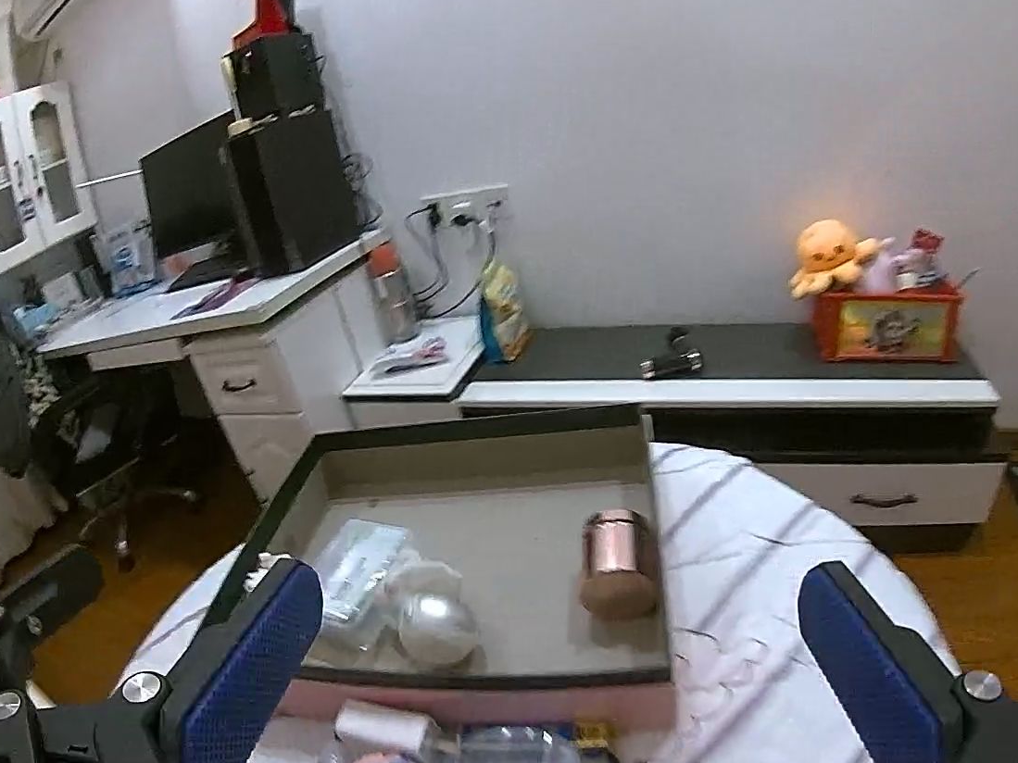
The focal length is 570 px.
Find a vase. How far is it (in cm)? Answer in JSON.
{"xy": [433, 619], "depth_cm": 29.1}
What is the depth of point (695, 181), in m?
1.221
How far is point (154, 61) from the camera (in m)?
1.322
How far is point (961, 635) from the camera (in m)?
0.894
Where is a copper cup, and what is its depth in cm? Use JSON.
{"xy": [619, 568], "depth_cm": 30.5}
